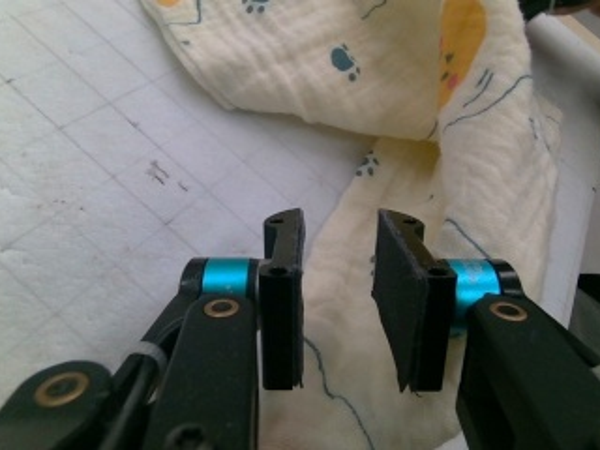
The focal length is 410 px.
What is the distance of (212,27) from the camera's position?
169 mm

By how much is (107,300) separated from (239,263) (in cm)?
5.3

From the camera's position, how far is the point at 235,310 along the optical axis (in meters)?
0.07

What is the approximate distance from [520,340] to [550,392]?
1.1cm

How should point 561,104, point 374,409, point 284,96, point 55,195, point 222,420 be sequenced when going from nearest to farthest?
1. point 222,420
2. point 374,409
3. point 55,195
4. point 284,96
5. point 561,104

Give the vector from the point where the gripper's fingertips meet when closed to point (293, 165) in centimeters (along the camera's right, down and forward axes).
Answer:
(-1.2, -3.1, 4.8)

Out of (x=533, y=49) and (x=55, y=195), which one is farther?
(x=533, y=49)

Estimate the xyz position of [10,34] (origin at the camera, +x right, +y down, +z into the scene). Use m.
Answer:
(-0.101, -0.066, 0.140)

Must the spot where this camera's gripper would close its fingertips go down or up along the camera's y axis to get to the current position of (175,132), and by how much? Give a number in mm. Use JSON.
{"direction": "up", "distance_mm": 41}

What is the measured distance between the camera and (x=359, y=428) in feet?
0.32

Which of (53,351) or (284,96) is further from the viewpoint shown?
(284,96)

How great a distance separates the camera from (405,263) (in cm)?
8.2

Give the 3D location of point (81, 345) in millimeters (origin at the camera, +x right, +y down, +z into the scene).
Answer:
(-56, 31, 105)

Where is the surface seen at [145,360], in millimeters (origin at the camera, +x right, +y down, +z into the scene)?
(-24, 21, 64)

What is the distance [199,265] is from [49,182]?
0.07 m

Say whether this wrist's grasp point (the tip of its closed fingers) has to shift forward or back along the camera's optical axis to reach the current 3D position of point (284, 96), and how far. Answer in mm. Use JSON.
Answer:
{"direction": "forward", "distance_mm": 51}

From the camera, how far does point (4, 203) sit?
0.374 feet

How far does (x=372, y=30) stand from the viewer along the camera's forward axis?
0.571 ft

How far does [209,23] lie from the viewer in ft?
0.56

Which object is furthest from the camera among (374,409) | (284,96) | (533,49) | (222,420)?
(533,49)

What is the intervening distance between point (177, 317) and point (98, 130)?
0.09 metres

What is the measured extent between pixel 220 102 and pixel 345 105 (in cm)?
5.1

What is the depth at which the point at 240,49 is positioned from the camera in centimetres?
16.4

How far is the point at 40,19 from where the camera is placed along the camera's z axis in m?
0.15

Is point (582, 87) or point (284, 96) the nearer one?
point (284, 96)

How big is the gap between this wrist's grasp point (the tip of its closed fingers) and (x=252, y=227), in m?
0.04

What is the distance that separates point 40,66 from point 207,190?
72mm
